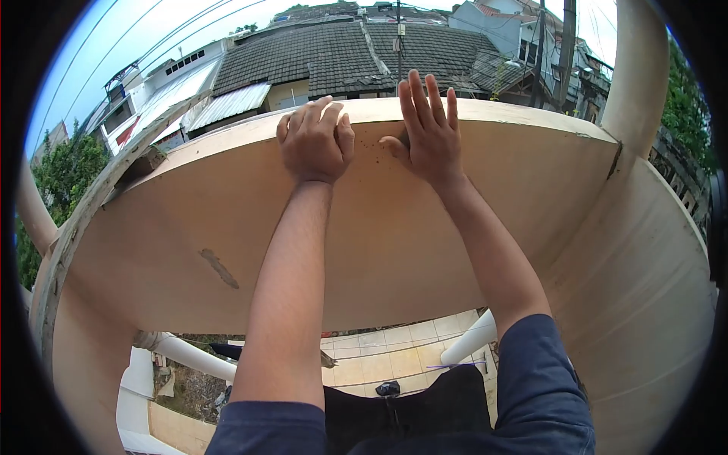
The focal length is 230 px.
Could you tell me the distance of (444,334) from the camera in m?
3.214

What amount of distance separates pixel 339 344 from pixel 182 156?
3598mm

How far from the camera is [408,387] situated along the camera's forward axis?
2373mm

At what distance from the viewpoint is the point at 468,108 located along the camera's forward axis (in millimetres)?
369

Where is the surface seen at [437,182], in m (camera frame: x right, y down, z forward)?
(0.101, -0.071, 0.346)

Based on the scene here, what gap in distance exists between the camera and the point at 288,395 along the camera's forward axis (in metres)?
0.141

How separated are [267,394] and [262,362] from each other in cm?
2.7

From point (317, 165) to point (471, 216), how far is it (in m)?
0.238

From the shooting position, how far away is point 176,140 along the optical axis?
589.2 centimetres

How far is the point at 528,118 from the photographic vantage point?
37.0cm

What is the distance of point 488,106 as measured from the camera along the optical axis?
396 mm

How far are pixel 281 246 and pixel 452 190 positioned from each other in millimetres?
253

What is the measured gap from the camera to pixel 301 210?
27.5cm

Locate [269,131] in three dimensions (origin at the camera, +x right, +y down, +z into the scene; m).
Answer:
(-0.166, -0.158, 0.329)

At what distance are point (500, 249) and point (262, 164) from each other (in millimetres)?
386

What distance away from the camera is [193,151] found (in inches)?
12.96

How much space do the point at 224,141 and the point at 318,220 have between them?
0.835 ft

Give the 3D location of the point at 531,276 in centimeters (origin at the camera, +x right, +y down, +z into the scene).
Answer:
(22.9, 7.0, 27.1)
